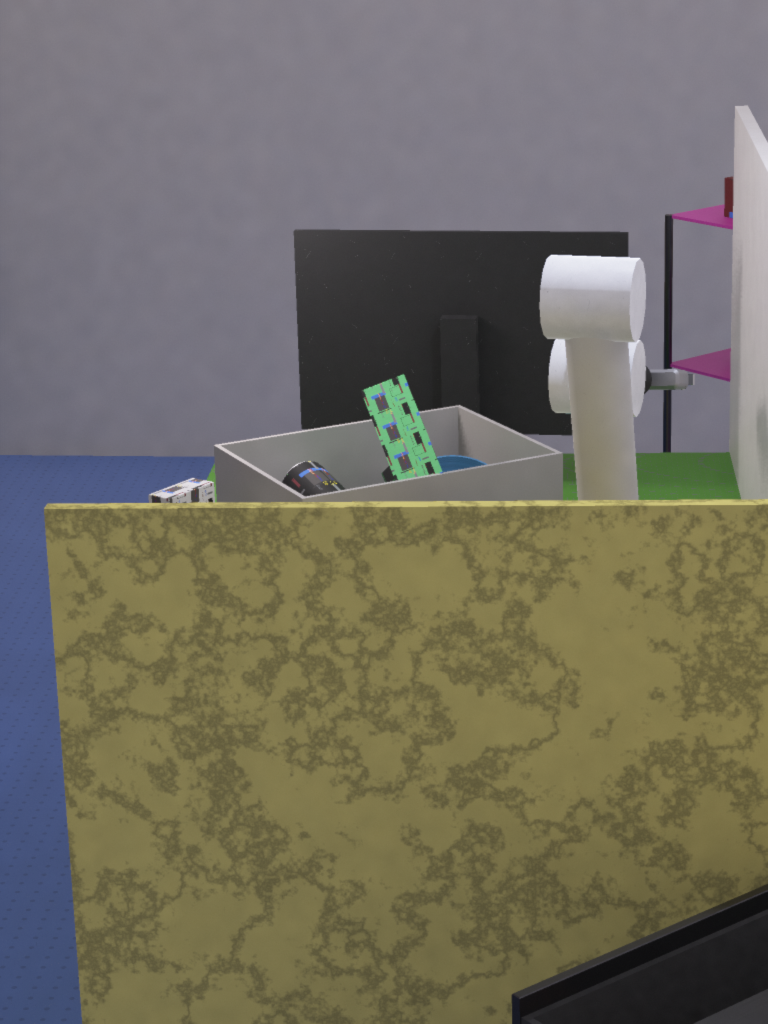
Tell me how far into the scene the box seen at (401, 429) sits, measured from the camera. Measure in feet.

10.8

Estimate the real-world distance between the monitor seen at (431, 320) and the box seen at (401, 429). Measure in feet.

1.4

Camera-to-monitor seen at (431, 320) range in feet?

12.0

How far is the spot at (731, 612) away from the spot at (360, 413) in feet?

3.9

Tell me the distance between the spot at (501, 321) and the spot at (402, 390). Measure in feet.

1.3

